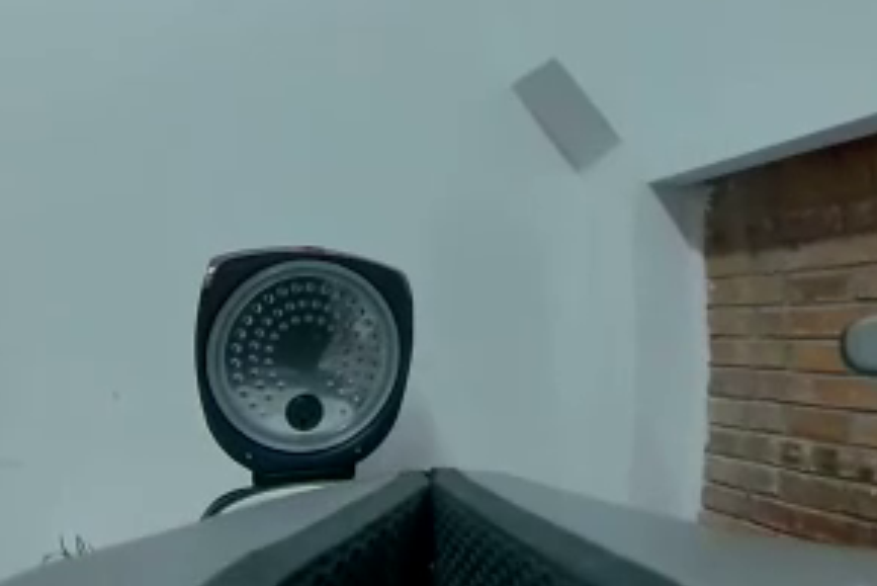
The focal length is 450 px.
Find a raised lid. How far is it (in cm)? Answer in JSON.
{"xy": [304, 359], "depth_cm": 53.0}
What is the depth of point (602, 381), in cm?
84.3
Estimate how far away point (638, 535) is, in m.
0.07
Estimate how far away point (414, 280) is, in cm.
78.9
